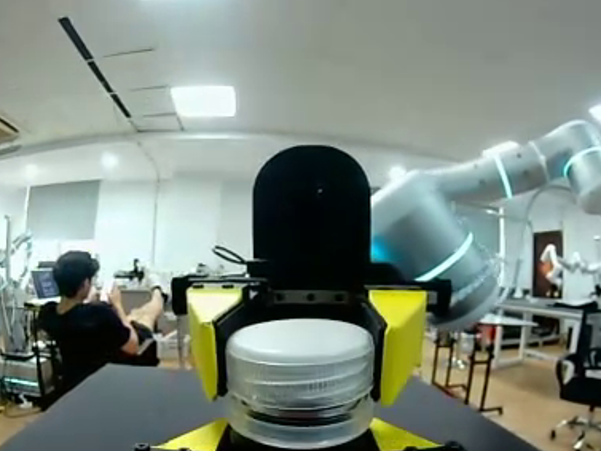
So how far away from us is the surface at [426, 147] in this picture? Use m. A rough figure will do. Estimated at 3.93 metres.
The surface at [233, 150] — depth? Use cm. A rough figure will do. It's about 405 centimetres away.
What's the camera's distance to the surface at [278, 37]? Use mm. That's 2115 millimetres.
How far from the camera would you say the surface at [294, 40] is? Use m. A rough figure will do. It's 2.15 metres away.
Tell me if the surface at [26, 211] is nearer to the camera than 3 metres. no
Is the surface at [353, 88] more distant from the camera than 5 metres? no
